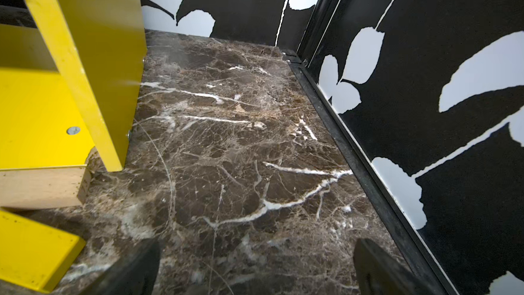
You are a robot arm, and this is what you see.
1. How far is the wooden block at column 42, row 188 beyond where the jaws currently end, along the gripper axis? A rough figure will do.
Approx. 2 in.
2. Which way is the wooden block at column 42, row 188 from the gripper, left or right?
For the wooden block at column 42, row 188, it's left.
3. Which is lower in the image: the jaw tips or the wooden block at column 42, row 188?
The jaw tips are lower in the image.
